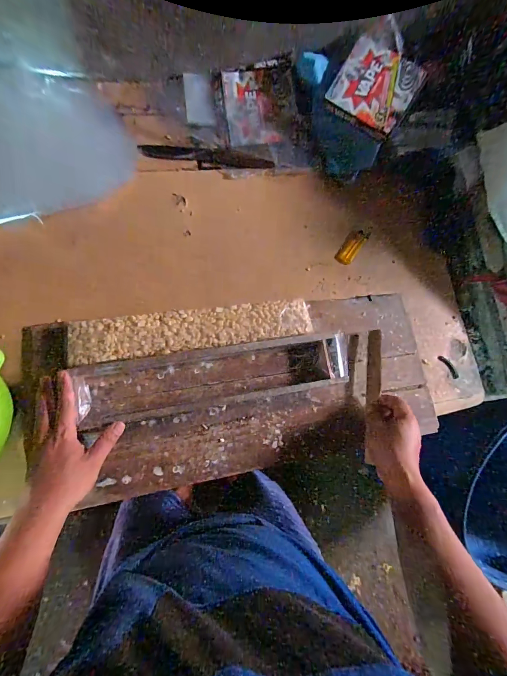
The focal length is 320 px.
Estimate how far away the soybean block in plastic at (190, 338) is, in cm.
49.6
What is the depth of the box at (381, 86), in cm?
56.4
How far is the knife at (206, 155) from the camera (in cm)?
60.7
